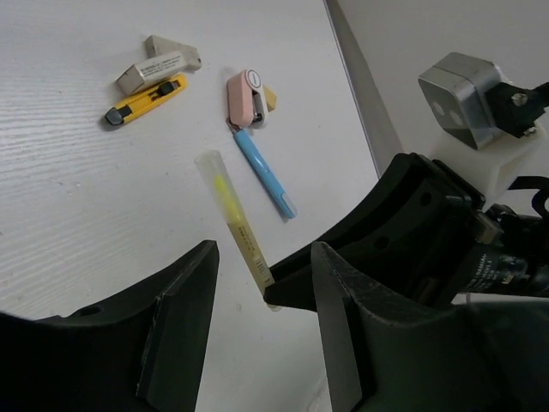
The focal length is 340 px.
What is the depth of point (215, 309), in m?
0.312
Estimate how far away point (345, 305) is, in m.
0.078
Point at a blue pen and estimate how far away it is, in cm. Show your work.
Pixel: (271, 184)
Edges: (232, 123), (293, 217)
Apparent size = √((293 - 232)² + (217 - 123)²) = 112 px
Actual size ≈ 13.1 cm
Depth = focal length · actual size / apparent size = 340 · 13.1 / 112 = 39.8 cm
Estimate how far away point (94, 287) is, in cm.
23.4
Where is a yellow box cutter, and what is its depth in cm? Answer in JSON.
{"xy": [140, 103], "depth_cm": 28.2}
